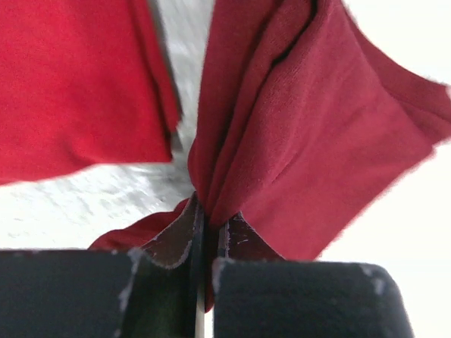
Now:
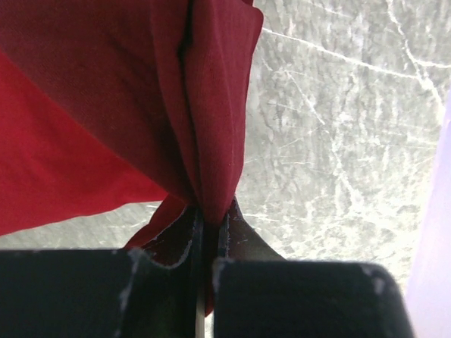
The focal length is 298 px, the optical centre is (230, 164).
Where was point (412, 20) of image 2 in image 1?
out of view
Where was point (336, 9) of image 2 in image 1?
out of view
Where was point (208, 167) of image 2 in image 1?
moved
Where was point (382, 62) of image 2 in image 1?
out of view
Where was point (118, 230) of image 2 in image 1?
[93, 201]
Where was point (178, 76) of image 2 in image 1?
moved
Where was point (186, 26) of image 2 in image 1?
moved
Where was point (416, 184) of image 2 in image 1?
out of view
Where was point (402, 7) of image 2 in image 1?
out of view
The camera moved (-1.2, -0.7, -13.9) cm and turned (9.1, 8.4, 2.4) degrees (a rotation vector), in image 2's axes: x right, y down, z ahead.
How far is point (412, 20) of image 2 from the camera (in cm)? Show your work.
In image 1: out of view, so can't triangulate
Depth ≈ 36.6 cm
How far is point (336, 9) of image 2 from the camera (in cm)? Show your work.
In image 1: out of view, so can't triangulate
Depth ≈ 33.1 cm
